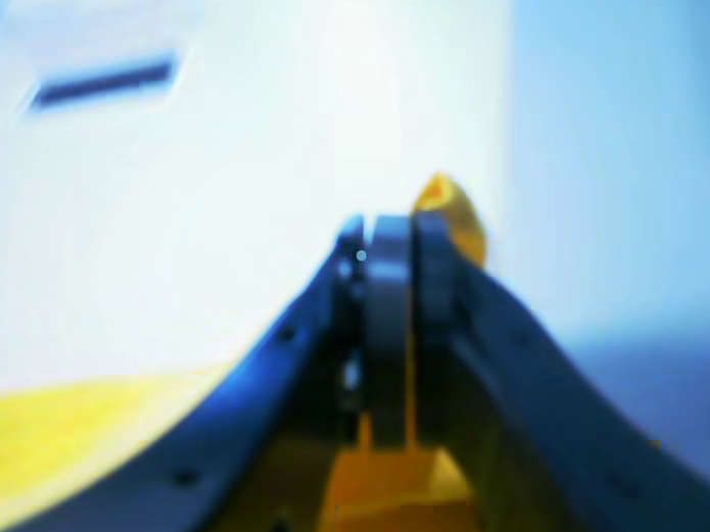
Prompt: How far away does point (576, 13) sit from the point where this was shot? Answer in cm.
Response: 39.7 cm

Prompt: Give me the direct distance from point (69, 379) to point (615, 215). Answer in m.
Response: 0.367 m

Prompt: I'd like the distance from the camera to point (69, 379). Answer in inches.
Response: 15.6 in

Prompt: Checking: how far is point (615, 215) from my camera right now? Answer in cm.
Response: 30.7 cm

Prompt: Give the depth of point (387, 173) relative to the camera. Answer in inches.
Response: 15.2 in

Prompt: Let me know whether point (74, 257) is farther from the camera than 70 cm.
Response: No

